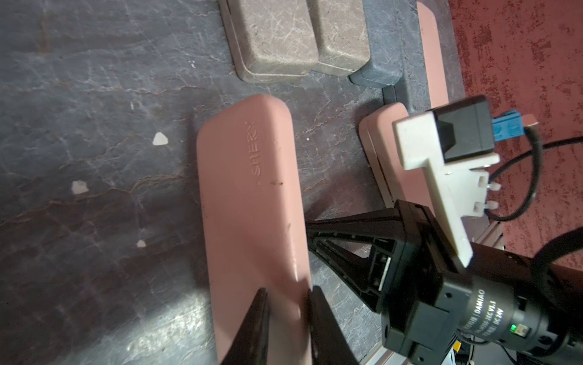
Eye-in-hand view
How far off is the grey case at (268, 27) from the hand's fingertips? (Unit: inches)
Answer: About 6.5 inches from the grey case at (268, 27).
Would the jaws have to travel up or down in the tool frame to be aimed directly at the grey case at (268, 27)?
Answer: It's up.
